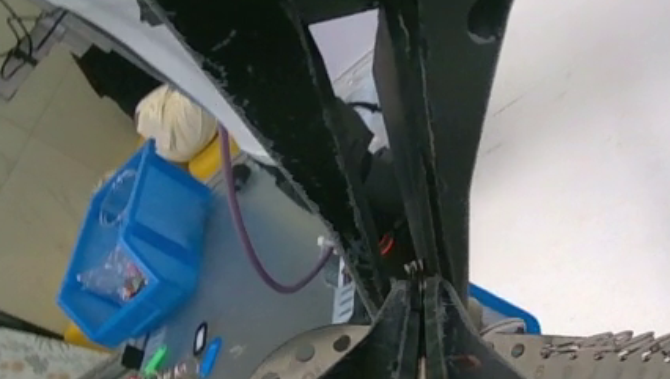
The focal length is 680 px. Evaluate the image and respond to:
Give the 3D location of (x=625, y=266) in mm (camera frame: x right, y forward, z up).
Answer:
(179, 396, -47)

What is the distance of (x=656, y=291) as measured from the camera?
369 mm

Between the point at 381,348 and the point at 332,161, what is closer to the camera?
the point at 381,348

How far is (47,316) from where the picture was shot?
2.723 meters

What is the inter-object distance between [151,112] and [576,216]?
7.131 ft

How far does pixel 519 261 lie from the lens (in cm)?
46.8

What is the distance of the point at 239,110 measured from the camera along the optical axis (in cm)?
11.8

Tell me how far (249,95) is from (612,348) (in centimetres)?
12.0

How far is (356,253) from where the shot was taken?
0.143m

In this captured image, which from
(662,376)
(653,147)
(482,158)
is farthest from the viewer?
(482,158)

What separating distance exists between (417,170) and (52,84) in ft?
10.376

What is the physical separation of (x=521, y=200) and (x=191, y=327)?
47.9cm

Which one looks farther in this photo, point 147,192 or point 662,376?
point 147,192

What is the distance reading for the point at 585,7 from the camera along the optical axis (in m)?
0.567

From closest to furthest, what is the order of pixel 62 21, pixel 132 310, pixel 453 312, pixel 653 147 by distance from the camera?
pixel 453 312 → pixel 653 147 → pixel 62 21 → pixel 132 310

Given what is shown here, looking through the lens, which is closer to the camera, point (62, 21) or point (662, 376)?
point (662, 376)

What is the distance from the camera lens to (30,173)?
2874 millimetres

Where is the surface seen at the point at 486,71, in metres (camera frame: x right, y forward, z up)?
(0.028, 0.121, 0.021)

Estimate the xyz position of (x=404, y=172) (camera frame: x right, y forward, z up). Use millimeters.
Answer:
(15, 143, 4)

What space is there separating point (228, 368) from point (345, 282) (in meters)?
0.179

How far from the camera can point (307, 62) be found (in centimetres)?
11.3

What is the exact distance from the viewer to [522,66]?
592mm

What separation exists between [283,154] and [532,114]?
45.8cm
